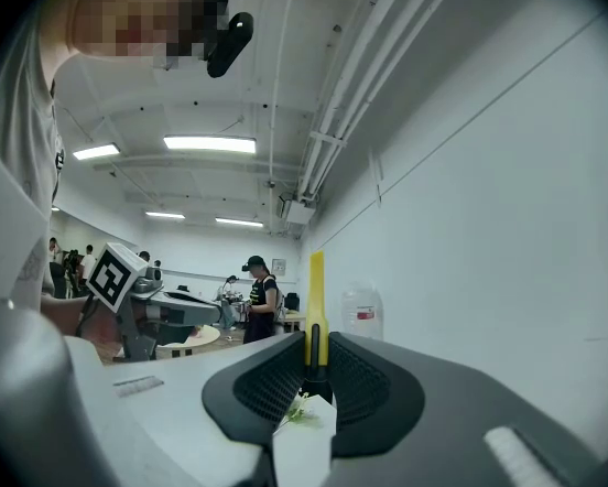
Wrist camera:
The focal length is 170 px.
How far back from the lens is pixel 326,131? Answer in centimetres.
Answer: 143.5 centimetres
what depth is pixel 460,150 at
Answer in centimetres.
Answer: 61.4 centimetres
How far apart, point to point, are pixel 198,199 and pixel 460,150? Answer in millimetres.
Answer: 4932 millimetres
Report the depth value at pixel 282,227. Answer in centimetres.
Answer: 496.6 centimetres
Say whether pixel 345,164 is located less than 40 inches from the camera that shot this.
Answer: no
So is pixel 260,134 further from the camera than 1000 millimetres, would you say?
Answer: yes
